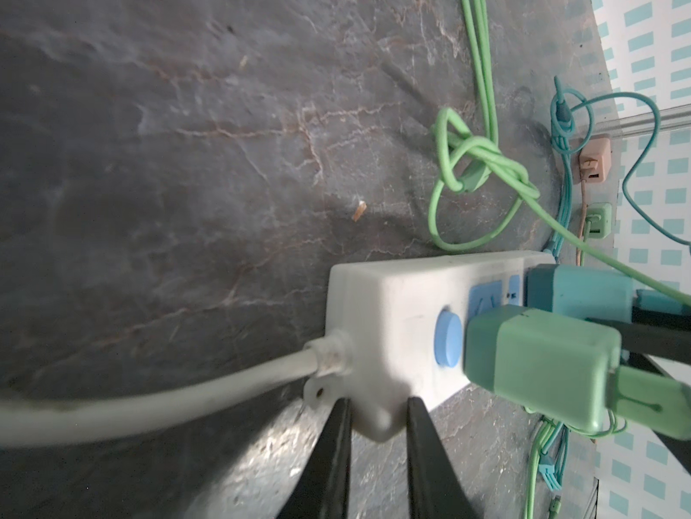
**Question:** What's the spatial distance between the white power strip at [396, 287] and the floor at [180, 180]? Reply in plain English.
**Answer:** From the white power strip at [396, 287] to the floor at [180, 180] it is 6.4 centimeters.

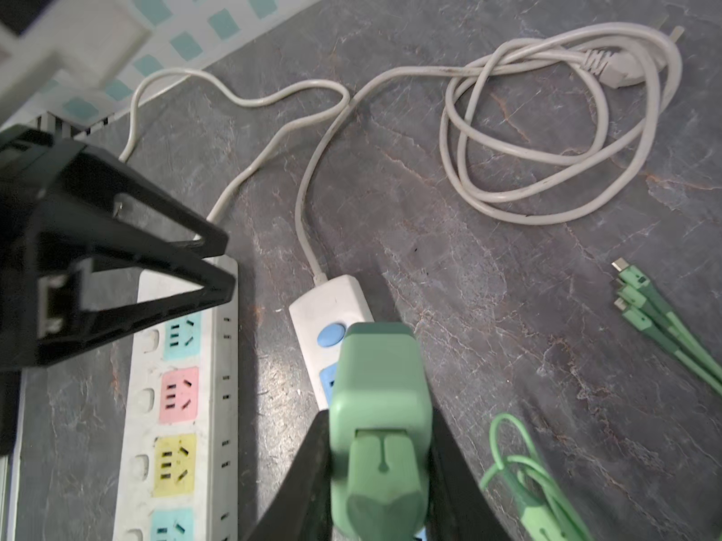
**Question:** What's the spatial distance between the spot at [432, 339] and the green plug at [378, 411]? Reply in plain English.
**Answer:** From the spot at [432, 339] to the green plug at [378, 411] it is 15.0 centimeters.

